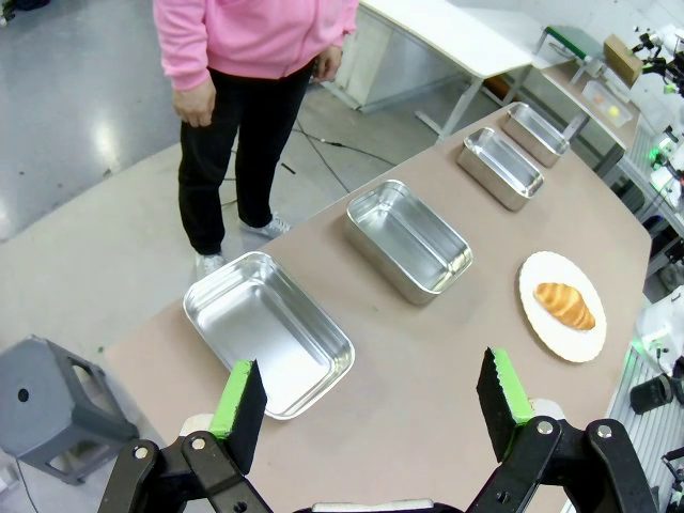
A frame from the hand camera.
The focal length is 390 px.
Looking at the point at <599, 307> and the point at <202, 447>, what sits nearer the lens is the point at <202, 447>.
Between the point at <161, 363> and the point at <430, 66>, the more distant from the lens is the point at <430, 66>.
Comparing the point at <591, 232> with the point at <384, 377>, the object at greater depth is the point at <591, 232>.
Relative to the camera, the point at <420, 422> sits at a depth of 46.0 centimetres.
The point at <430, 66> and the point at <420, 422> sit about 255.0 centimetres from each other.
